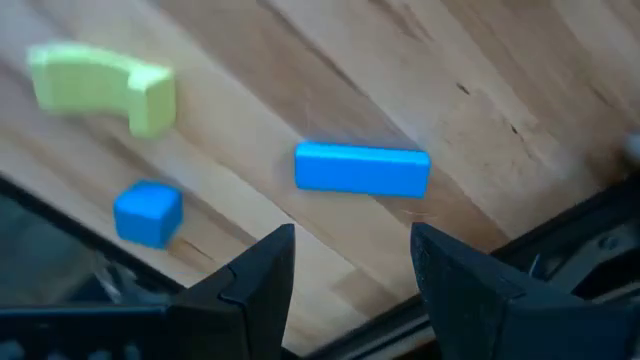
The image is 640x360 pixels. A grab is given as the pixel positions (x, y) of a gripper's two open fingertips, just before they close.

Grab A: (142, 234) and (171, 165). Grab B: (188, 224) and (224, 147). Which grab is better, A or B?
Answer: A

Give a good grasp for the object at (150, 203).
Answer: [[106, 180], [206, 225]]

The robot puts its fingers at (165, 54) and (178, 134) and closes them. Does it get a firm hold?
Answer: Yes

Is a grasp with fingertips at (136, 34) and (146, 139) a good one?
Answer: Yes

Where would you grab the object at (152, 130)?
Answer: [[111, 34], [120, 124]]

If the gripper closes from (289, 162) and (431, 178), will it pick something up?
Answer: Yes

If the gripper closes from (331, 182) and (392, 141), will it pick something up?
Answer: No

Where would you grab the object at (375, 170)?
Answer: [[356, 194], [364, 127]]

